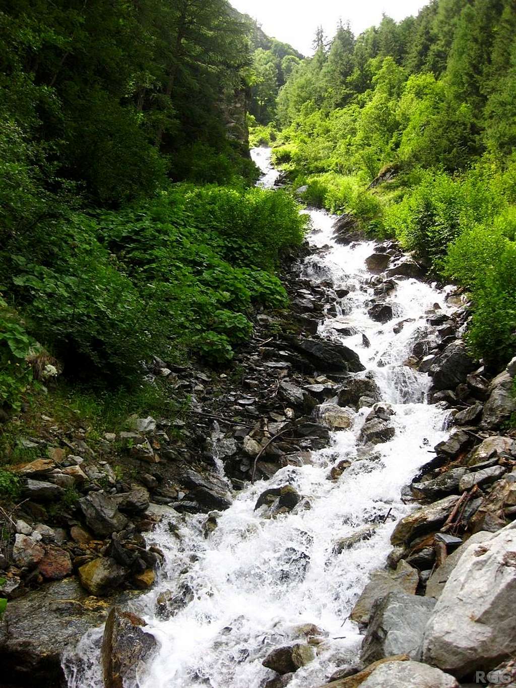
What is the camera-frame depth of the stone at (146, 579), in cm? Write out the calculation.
Opposite edges: (134, 579), (156, 579)
True size parallel to the image plane ≈ 24.1 cm
Size in pixels = 156 - 134 = 22 px
Focal length ≈ 450 px
Depth = focal length * true size / size in pixels = 450 * 24.1 / 22 = 493.0 cm
